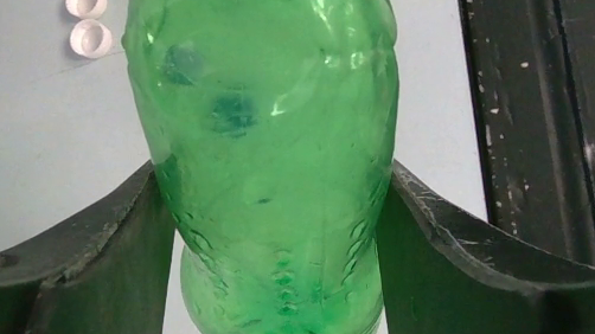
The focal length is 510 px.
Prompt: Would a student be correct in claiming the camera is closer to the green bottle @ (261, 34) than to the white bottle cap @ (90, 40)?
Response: Yes

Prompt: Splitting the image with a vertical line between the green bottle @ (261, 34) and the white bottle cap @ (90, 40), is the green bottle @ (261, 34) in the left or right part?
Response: Right

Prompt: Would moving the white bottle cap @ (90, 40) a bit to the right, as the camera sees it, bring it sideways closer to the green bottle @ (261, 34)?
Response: Yes

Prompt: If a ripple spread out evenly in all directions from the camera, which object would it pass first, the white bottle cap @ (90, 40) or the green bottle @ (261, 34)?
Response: The green bottle

